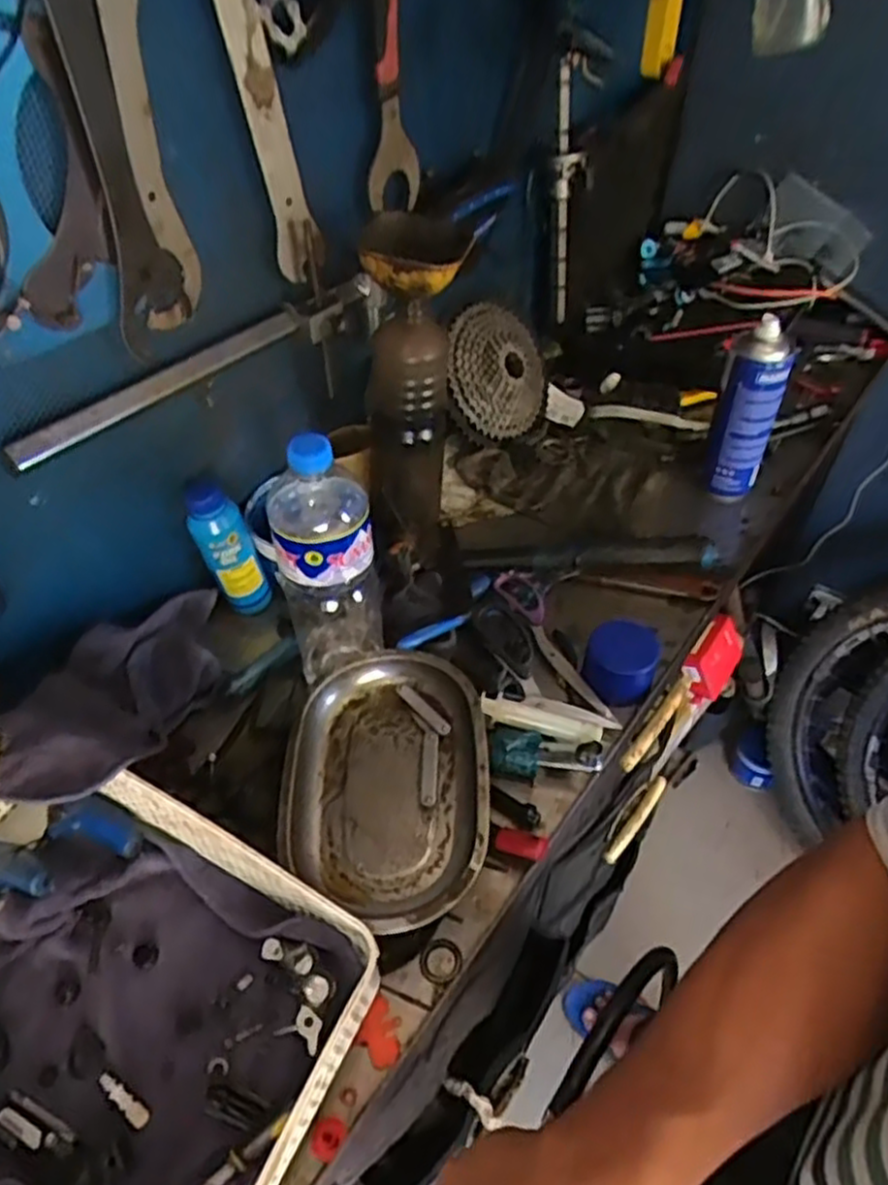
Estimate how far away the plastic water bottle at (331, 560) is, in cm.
61.6
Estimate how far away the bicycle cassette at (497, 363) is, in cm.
93.2
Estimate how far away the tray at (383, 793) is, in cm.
58.1
